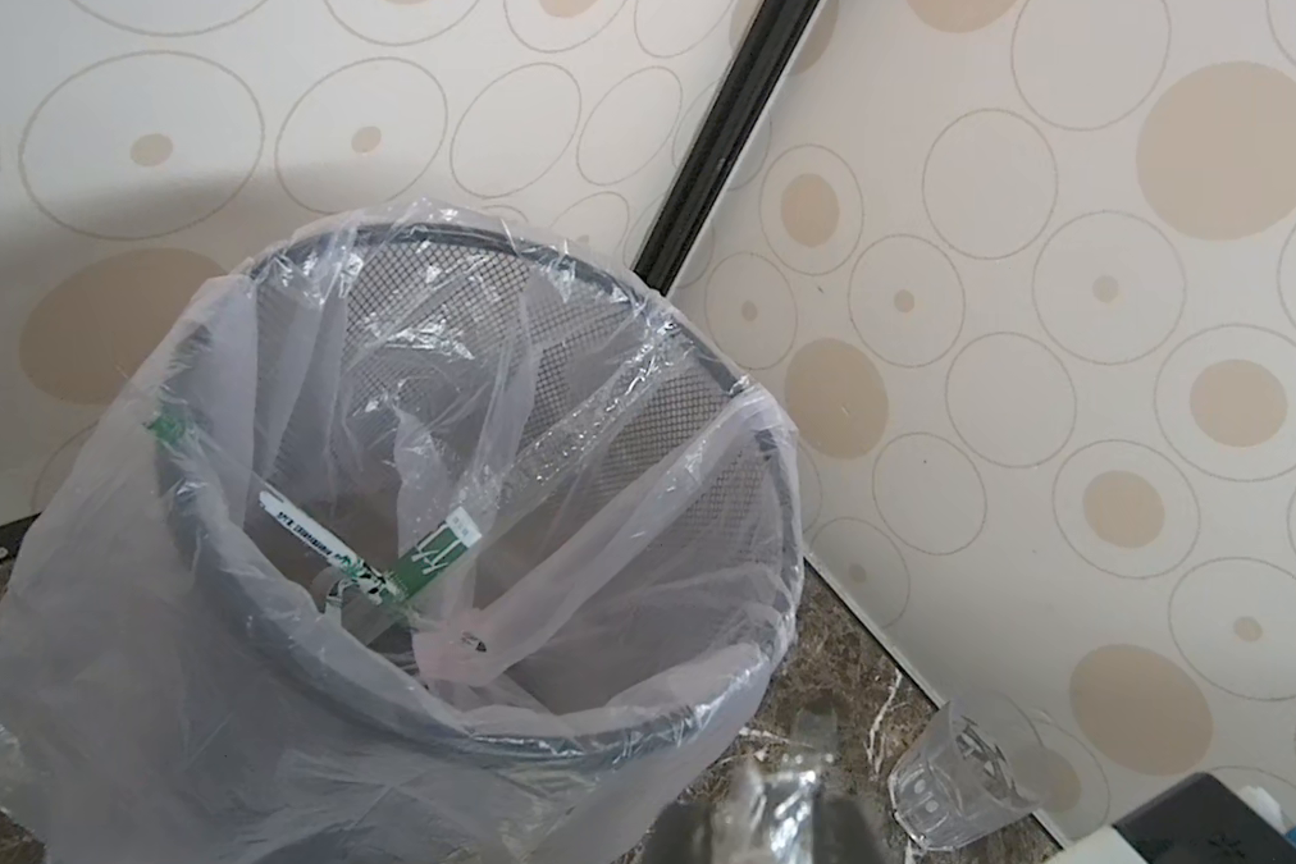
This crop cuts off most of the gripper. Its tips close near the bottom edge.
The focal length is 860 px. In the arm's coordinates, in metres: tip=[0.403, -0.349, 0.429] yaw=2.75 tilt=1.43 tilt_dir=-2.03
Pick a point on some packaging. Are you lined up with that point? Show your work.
Packaging: pixel (398, 615)
Going straight down, the gripper lands at: (759, 846)
Offset right in the picture: about -0.047 m
Offset up in the picture: about 0.184 m
Picture right, in the arm's axes = (cos(yaw), sin(yaw)) = (cos(2.75), sin(2.75)) = (-0.924, 0.382)
Picture up, in the arm's axes = (-sin(yaw), cos(yaw)) = (-0.382, -0.924)
Move = offset right * picture right + offset up * picture up = -0.047 * (-0.924, 0.382) + 0.184 * (-0.382, -0.924) = (-0.027, -0.188) m
Target = tip + move = (0.403, -0.349) + (-0.027, -0.188) = (0.376, -0.537) m
Length of the move = sqrt((-0.027)^2 + (-0.188)^2) = 0.190 m
Lined up (within 0.02 m)? 0.190 >= 0.02, so no
